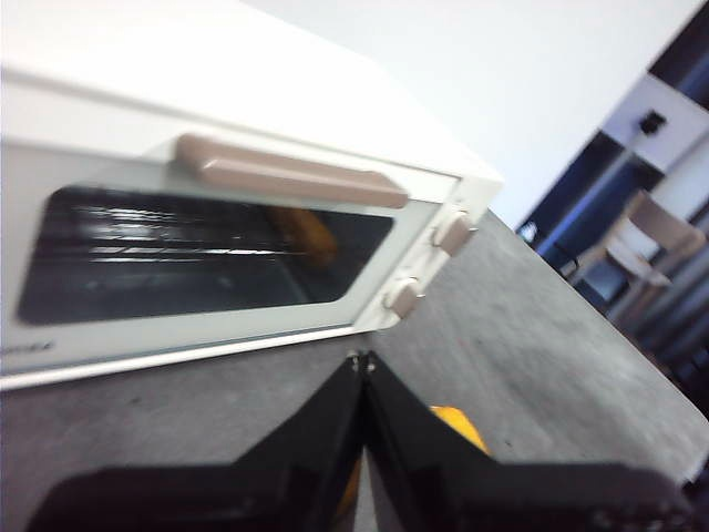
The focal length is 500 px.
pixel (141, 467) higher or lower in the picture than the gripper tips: lower
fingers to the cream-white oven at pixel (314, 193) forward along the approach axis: 14 centimeters
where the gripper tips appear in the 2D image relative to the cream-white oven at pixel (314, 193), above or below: below
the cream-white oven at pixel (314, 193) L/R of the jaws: left
